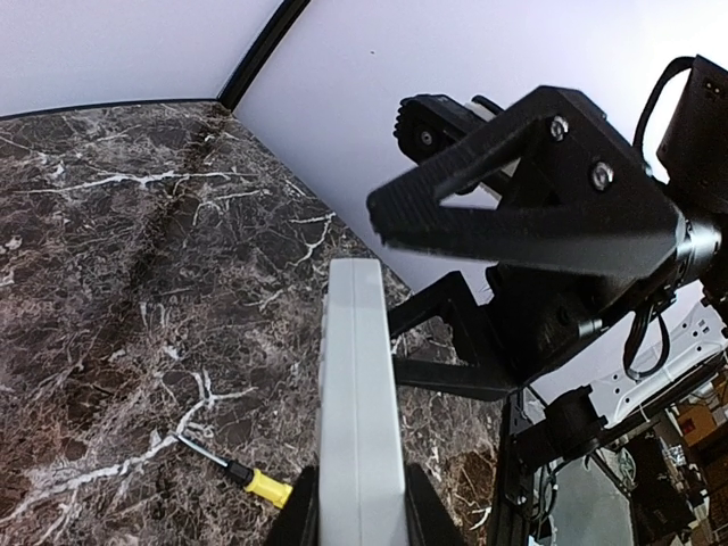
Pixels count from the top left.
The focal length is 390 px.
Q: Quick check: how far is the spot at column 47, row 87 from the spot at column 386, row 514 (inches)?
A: 20.8 inches
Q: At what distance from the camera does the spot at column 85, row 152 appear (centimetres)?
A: 34.1 centimetres
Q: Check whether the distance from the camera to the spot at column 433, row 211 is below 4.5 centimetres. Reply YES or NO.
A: NO
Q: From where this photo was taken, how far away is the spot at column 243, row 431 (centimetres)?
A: 28.2 centimetres
